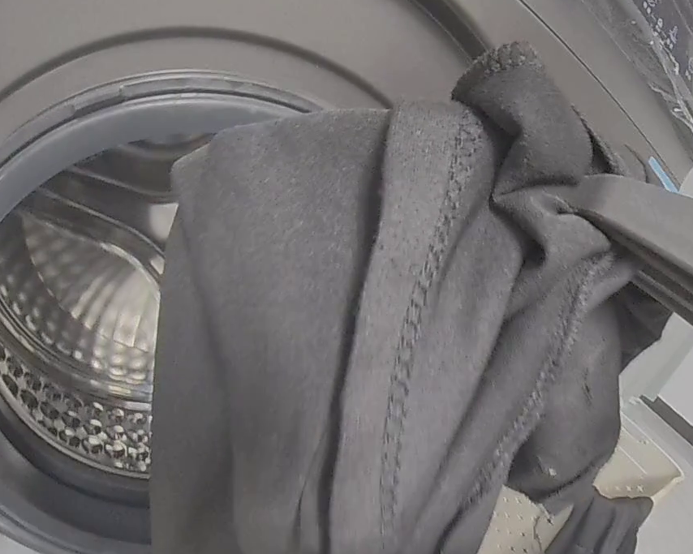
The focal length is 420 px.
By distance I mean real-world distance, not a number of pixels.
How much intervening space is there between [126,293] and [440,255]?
0.49 m

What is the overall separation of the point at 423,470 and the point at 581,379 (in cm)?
5.8

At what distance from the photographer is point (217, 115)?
0.589ft

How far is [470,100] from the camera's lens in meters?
0.09

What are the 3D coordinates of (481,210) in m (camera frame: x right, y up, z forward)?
(0.029, 0.016, 0.092)

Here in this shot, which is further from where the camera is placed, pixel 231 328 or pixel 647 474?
pixel 647 474

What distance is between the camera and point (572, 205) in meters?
0.09

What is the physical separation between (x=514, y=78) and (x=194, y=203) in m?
0.07

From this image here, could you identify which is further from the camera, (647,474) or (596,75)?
(647,474)

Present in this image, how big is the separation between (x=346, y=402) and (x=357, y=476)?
0.049 ft

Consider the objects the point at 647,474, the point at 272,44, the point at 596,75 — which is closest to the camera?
the point at 272,44

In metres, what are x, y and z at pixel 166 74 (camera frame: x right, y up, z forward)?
(-0.074, 0.081, 0.171)

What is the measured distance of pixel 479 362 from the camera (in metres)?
0.09

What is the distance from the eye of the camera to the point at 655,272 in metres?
0.09

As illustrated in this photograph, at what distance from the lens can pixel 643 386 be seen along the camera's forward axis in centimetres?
183.1

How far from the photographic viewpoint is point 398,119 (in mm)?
87

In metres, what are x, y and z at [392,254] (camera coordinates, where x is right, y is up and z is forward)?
(0.009, 0.004, 0.083)

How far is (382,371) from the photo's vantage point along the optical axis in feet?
0.27

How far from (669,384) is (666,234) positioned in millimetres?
2581

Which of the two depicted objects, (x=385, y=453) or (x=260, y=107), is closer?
(x=385, y=453)

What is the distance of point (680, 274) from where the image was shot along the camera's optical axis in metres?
0.08

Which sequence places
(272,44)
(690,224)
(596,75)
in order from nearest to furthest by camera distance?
(690,224) → (272,44) → (596,75)

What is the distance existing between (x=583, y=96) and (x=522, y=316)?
7.80 inches
